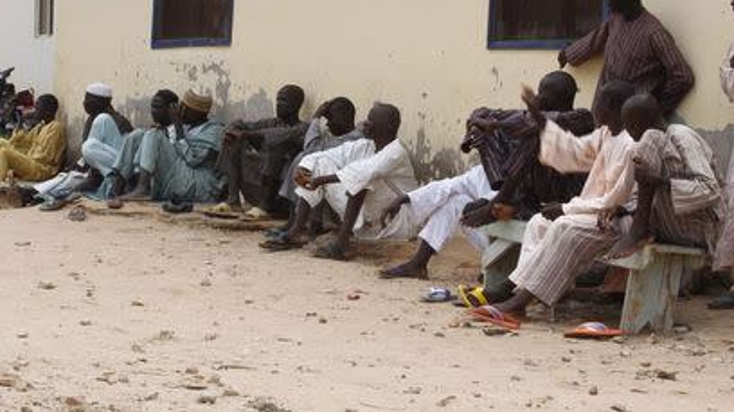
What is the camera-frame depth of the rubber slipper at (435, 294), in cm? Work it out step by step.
Edges: (421, 295), (453, 295)
Actual span across the view ≈ 16.9 cm
Span in pixels = 453 - 421 = 32 px
Focal length ≈ 1400 px
Depth = focal length · actual span / span in pixels = 1400 · 16.9 / 32 = 739.4 cm
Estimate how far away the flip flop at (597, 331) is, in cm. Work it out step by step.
Edges: (565, 332), (623, 334)
Actual span across the view ≈ 26.8 cm
Span in pixels = √((623 - 565)² + (334 - 332)²) = 58 px
Depth = focal length · actual span / span in pixels = 1400 · 26.8 / 58 = 646.9 cm
